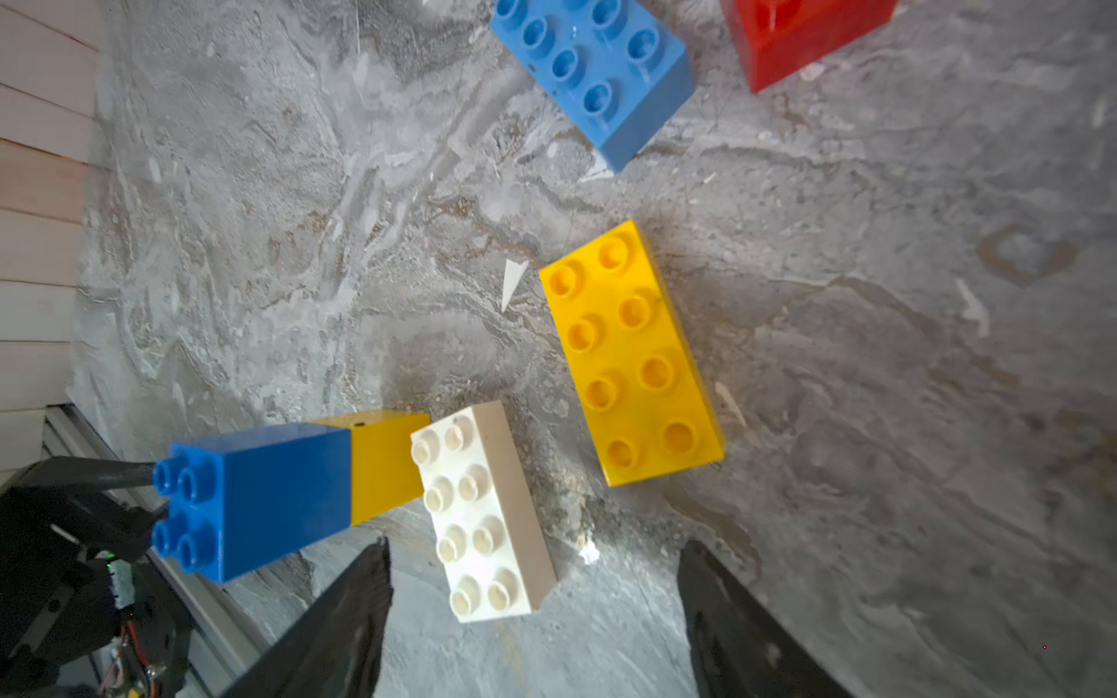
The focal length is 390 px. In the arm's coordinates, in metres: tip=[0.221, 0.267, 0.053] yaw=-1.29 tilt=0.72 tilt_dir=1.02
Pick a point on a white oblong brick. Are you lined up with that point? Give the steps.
White oblong brick: pixel (483, 513)
Where the gripper would land if lowered straight down: (602, 512)
Offset right in the image ≈ -0.034 m
Offset up in the image ≈ 0.000 m
Image right, in the arm's axes = (cos(yaw), sin(yaw)) = (cos(-1.29), sin(-1.29)) = (0.277, -0.961)
Image up, in the arm's axes = (-sin(yaw), cos(yaw)) = (0.961, 0.277)
Move = offset right × image right + offset up × image up = -0.034 × (0.277, -0.961) + 0.000 × (0.961, 0.277) = (-0.009, 0.033) m
New position = tip + move = (0.221, 0.267) + (-0.009, 0.033) = (0.212, 0.300) m
Length of the move = √((-0.009)² + 0.033²) = 0.034 m
Lined up (within 0.02 m)? 0.034 ≥ 0.02, so no
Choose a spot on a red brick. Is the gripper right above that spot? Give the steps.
Red brick: pixel (797, 36)
Where the gripper would land if lowered straight down: (602, 512)
Offset right in the image ≈ 0.056 m
Offset up in the image ≈ 0.121 m
Image right, in the arm's axes = (cos(yaw), sin(yaw)) = (cos(-1.29), sin(-1.29)) = (0.277, -0.961)
Image up, in the arm's axes = (-sin(yaw), cos(yaw)) = (0.961, 0.277)
Move = offset right × image right + offset up × image up = 0.056 × (0.277, -0.961) + 0.121 × (0.961, 0.277) = (0.132, -0.020) m
New position = tip + move = (0.221, 0.267) + (0.132, -0.020) = (0.353, 0.247) m
Length of the move = √(0.132² + (-0.020)²) = 0.134 m
Lined up (within 0.02 m)? 0.134 ≥ 0.02, so no
